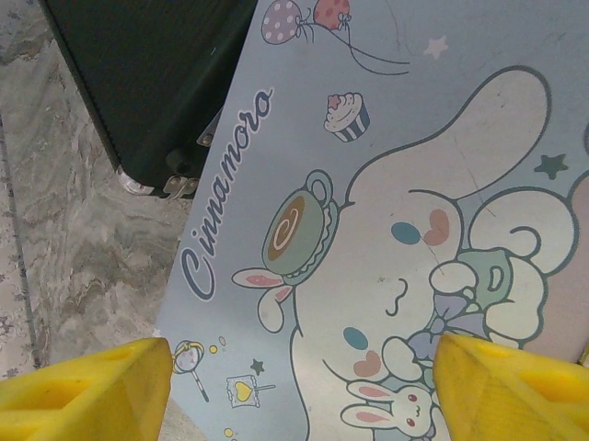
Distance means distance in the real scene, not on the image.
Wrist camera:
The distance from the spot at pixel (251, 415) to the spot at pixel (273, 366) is 0.8 inches.
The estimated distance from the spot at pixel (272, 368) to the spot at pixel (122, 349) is 2.2 inches.
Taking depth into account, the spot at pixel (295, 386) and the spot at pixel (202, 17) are 6.3 inches apart.
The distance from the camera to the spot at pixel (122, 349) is 3.3 inches.
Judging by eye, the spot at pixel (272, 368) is 4.8 inches from the camera.
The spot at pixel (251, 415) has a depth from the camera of 4.9 inches.
